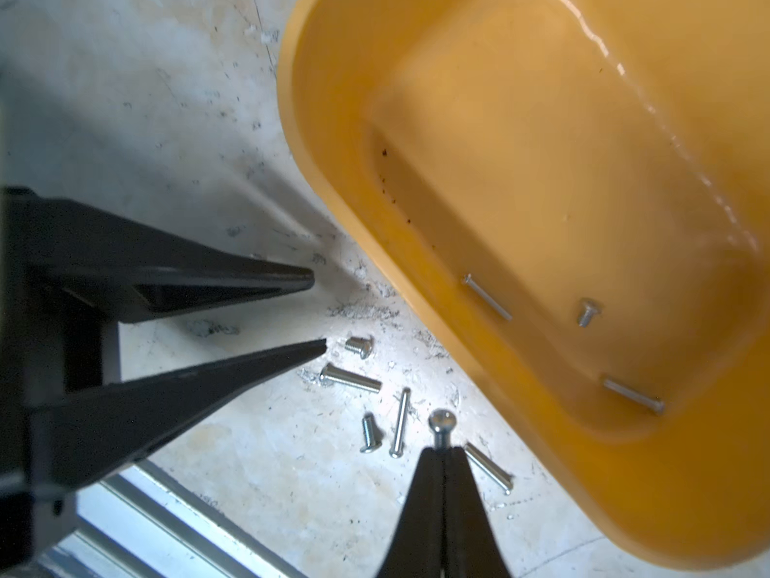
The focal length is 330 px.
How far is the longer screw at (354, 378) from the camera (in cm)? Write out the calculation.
Actual span ≈ 3.3 cm
Opposite edges: (321, 371), (381, 384)
Span in the image = sqrt((381 - 321)^2 + (384 - 371)^2) = 61 px
Depth = focal length * actual span / span in the image = 330 * 3.3 / 61 = 17.9 cm
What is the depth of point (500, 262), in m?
0.176
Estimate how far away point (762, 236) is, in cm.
16.4
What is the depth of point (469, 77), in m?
0.171
